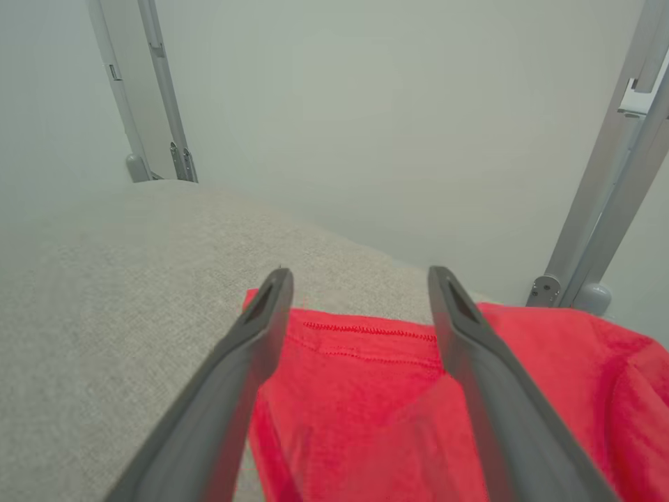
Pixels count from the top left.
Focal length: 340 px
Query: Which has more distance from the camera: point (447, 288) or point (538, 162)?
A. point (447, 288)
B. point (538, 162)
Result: B
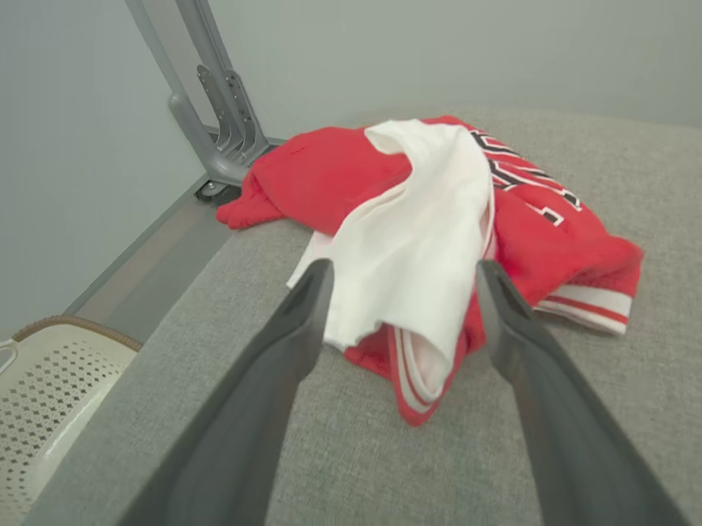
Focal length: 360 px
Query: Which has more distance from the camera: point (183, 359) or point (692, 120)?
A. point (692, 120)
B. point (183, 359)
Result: A
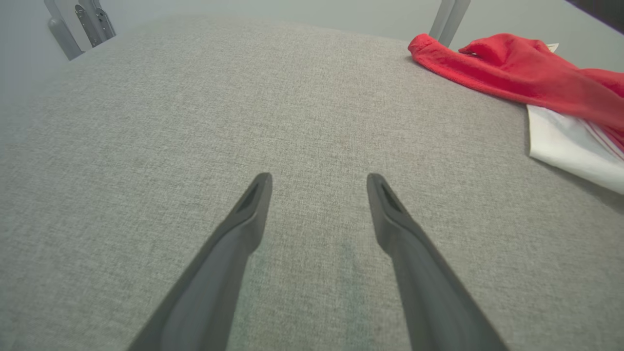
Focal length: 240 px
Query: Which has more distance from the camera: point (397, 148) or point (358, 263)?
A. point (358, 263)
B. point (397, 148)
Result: B
